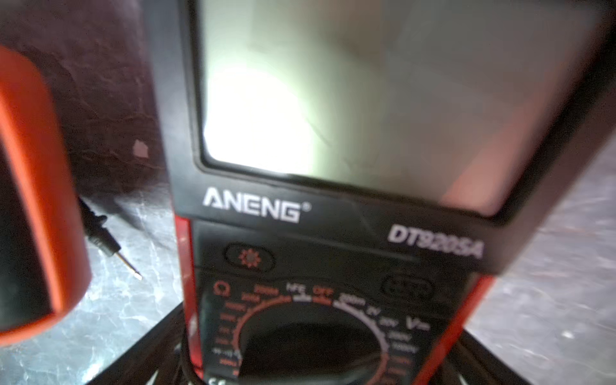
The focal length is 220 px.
<question>Work out how far point column 56, row 92 is from the camera's viewpoint.
A: 6 centimetres B: 9 centimetres</question>
<answer>B</answer>
<question>Could you estimate how far the probe at column 109, row 244 is from the camera?
A: 39 centimetres B: 11 centimetres C: 21 centimetres</question>
<answer>B</answer>
<question>depth from camera for point column 139, row 94
A: 5 centimetres B: 9 centimetres C: 15 centimetres D: 27 centimetres</question>
<answer>B</answer>
<question>6.6 centimetres — is point column 557, row 363 closer than that to the camera?
A: Yes B: No</question>
<answer>B</answer>
<question>how far away is point column 149, row 241 from the camera in this shot
A: 11 centimetres B: 7 centimetres C: 18 centimetres</question>
<answer>A</answer>
<question>Is it more than 6.5 centimetres from the camera to point column 156, row 168?
A: Yes B: No</question>
<answer>A</answer>
<question>Report the depth value at point column 432, row 334.
A: 2 centimetres B: 6 centimetres C: 4 centimetres</question>
<answer>B</answer>
